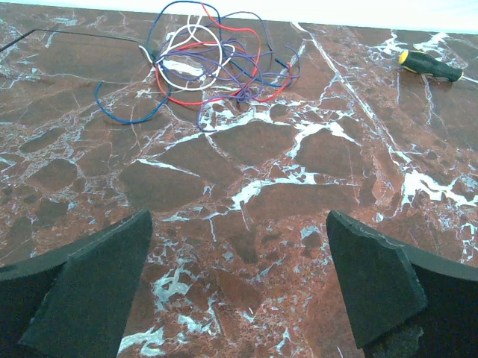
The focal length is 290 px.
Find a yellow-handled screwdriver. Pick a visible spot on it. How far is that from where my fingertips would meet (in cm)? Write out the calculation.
Where the fingertips would meet: pixel (227, 215), depth ≈ 15.0 cm
Yellow-handled screwdriver: pixel (419, 63), depth ≈ 37.9 cm
Forward = object depth − fingertip depth = 37.9 − 15.0 = 22.9 cm
Right of the fingertips ≈ 24.1 cm
Down from the fingertips ≈ -17.1 cm
Straight-line distance = √(forward² + right² + down²) = √(22.9² + 24.1² + (-17.1)²) = 37.4 cm
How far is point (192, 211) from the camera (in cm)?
24.2
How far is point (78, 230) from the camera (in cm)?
22.1
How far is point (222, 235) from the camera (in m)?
0.233
